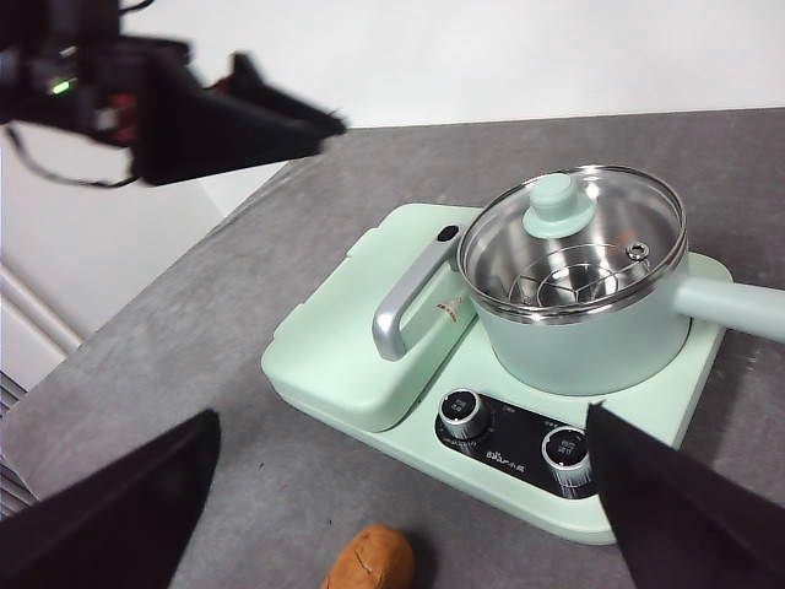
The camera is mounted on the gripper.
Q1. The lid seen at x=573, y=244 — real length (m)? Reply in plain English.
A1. around 0.152 metres

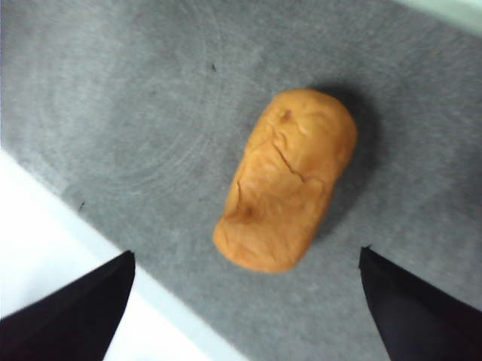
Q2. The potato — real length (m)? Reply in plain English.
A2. around 0.088 metres

